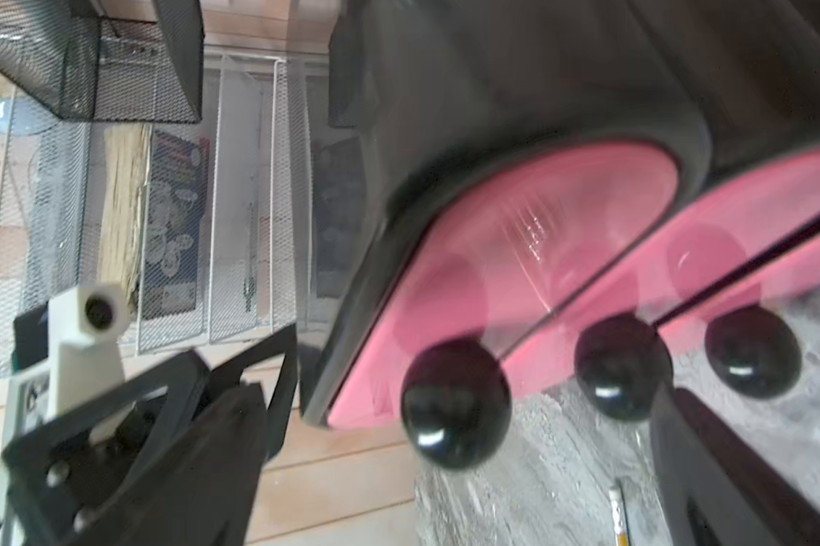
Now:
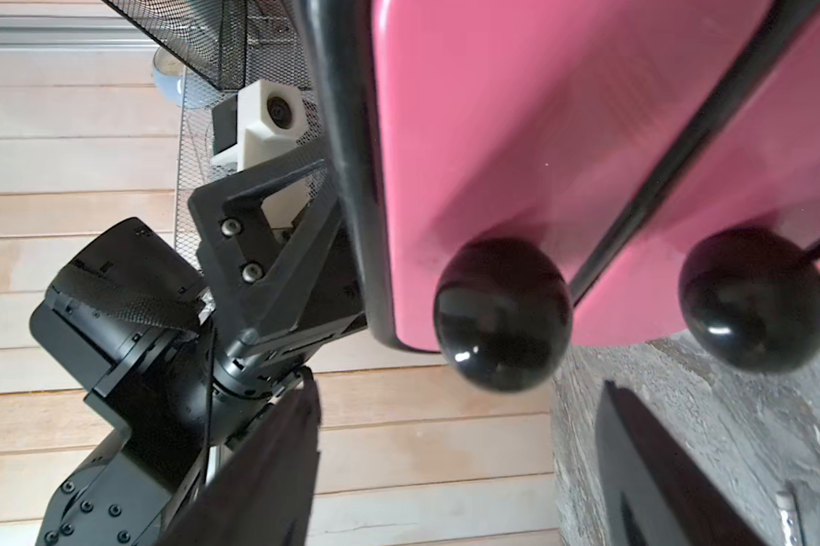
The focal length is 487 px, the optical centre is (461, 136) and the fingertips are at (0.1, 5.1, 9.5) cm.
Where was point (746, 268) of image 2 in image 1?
[615, 349]
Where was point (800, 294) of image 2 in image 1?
[655, 363]
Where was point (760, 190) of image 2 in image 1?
[630, 292]
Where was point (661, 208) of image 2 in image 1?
[567, 308]
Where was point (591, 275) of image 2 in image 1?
[512, 352]
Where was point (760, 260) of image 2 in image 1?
[631, 342]
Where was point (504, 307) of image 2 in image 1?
[465, 396]
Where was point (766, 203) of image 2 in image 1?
[632, 300]
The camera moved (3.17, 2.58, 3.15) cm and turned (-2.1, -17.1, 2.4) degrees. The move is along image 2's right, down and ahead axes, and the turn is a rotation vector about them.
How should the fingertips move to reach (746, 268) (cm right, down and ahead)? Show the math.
Match in image 1: (615, 349)
Lens distortion: small, but non-square pixels can throw off triangulation
Depth by eye ≈ 9.7 cm
Right of the camera = (x − centre x) × depth ÷ focal length = (746 − 461) × 9.7 ÷ 487 = 5.7 cm
Down from the camera = (y − centre y) × depth ÷ focal length = (268 − 136) × 9.7 ÷ 487 = 2.6 cm
From the fingertips = (right, down, depth) − fingertips = (5.7, 2.6, 9.7) − (0.1, 5.1, 9.5) = (5.6, -2.5, 0.2) cm
Is that point where the fingertips would close? no
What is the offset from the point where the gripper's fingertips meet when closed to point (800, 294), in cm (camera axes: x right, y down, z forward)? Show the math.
Match in image 1: (655, 363)
Lens distortion: small, but non-square pixels can throw off triangulation
Depth by eye ≈ 9.5 cm
Right of the camera ≈ 6.6 cm
Down from the camera ≈ 2.9 cm
From the fingertips = (right, down, depth) − fingertips = (6.6, 2.9, 9.5) − (0.1, 5.1, 9.5) = (6.5, -2.2, 0.0) cm
Is that point where the fingertips would close? no
